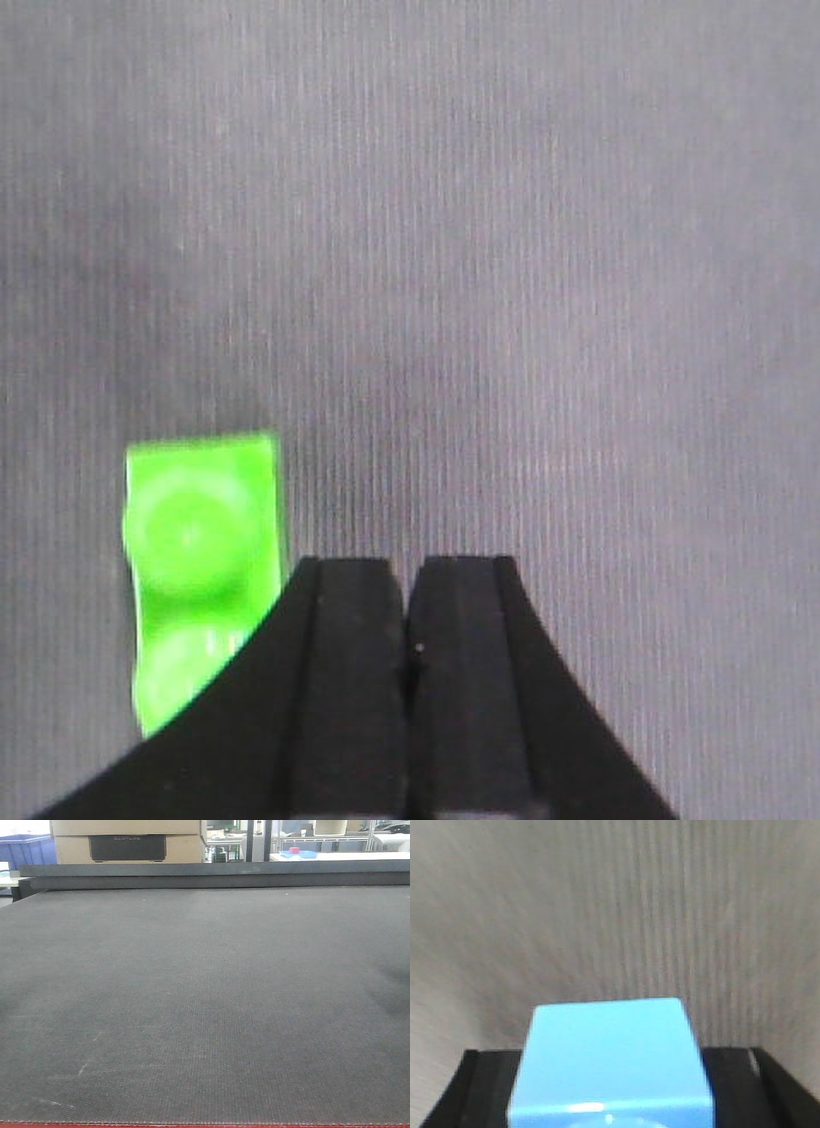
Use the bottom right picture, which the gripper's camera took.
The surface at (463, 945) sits 0.135 metres from the camera.
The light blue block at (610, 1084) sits 0.087 metres from the camera.
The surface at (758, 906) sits 0.131 metres from the camera.
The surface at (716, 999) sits 0.140 metres from the camera.
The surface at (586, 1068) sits 0.091 metres from the camera.
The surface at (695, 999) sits 0.140 metres from the camera.
